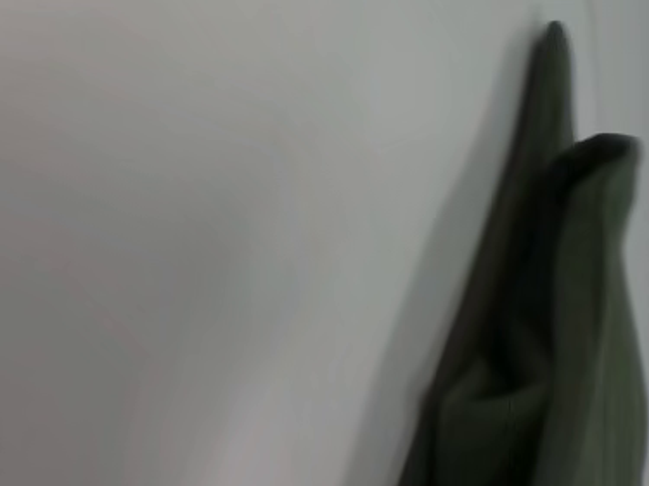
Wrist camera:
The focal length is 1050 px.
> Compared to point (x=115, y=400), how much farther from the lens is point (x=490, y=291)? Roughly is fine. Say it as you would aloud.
thirteen centimetres
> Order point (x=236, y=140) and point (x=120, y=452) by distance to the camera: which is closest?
point (x=120, y=452)
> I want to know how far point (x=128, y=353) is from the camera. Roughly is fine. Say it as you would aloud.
fourteen centimetres
